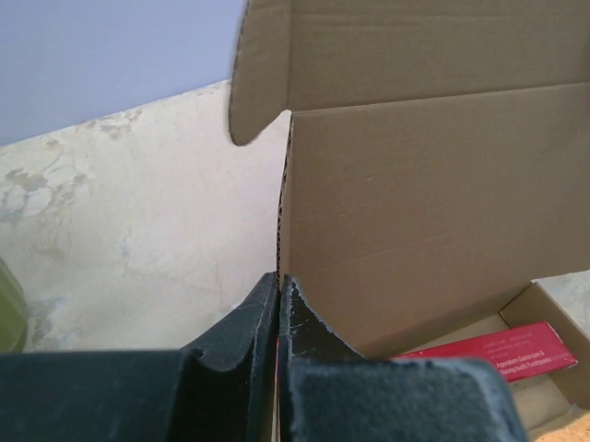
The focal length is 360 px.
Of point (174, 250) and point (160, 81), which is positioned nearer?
point (174, 250)

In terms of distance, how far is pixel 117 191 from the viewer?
1.351 feet

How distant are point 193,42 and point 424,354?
519mm

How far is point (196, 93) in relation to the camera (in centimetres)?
57.2

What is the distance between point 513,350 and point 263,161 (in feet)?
1.153

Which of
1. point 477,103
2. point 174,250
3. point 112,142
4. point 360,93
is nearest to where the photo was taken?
point 360,93

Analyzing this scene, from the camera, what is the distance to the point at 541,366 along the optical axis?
0.948ft

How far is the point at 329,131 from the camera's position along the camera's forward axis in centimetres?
14.2

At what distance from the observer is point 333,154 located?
151 millimetres

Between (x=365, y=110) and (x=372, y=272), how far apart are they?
4.26 inches

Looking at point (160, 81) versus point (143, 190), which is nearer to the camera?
point (143, 190)

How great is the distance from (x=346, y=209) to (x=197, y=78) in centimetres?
49.8

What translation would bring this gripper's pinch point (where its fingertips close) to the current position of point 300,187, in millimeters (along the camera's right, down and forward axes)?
(8, -40, 6)

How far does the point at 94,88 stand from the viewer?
0.472m

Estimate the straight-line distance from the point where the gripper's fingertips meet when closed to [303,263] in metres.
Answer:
0.038

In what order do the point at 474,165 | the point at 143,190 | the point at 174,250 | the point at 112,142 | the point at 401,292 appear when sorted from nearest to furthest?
the point at 474,165 < the point at 401,292 < the point at 174,250 < the point at 143,190 < the point at 112,142

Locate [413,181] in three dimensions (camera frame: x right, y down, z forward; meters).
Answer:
(0.057, -0.021, 0.181)

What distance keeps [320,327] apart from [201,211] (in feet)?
1.130

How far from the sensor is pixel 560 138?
0.199 meters

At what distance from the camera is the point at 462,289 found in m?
0.284

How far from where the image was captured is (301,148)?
0.142 metres

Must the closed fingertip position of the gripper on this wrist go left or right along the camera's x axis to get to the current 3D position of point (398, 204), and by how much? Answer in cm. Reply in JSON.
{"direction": "right", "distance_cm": 5.9}

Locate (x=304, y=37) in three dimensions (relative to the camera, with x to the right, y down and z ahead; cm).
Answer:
(0.1, -5.9, 11.3)

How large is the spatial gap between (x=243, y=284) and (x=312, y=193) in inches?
8.64

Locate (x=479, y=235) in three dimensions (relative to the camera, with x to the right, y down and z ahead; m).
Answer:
(0.120, 0.008, 0.240)

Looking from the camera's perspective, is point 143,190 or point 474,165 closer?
point 474,165

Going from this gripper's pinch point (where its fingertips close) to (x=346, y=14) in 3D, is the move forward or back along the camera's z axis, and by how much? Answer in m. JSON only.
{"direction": "back", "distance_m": 0.034}
